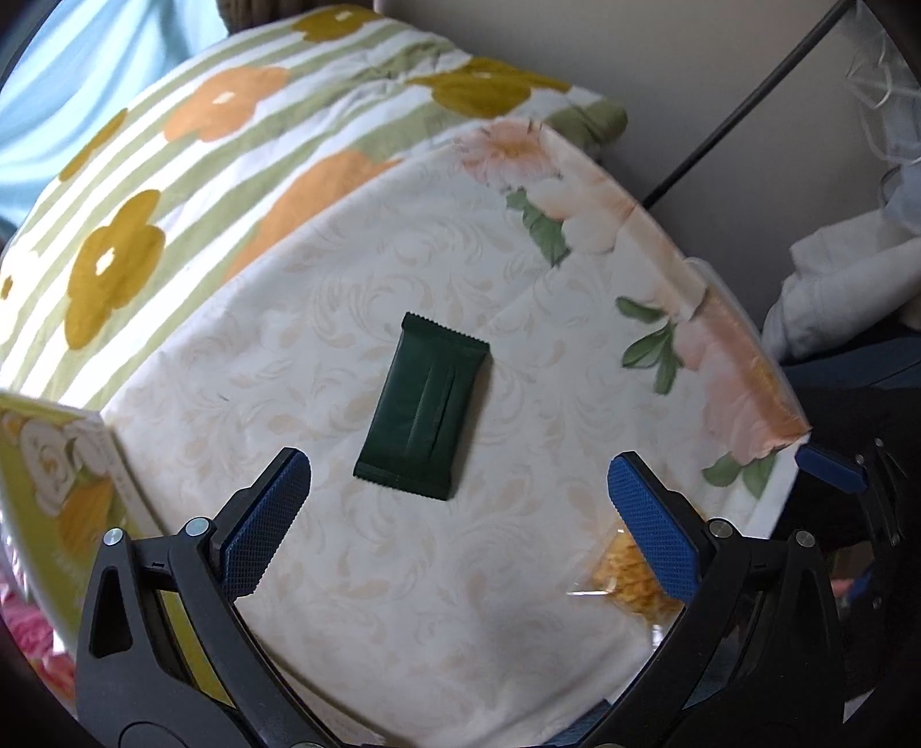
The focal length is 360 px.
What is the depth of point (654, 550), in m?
0.074
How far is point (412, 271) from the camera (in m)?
0.219
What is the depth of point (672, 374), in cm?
22.5
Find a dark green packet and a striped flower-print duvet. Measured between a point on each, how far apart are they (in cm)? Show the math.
Dark green packet: pixel (423, 405), depth ~ 19.4 cm
Striped flower-print duvet: pixel (190, 172), depth ~ 41.7 cm
Gap in the image plane ~ 57.9 cm
Depth gap = 41.7 - 19.4 = 22.3 cm
Distance = sqrt(gap in the image plane**2 + depth gap**2) = sqrt(57.9**2 + 22.3**2) = 62.0 cm
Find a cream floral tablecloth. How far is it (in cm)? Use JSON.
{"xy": [357, 621], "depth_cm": 15.0}
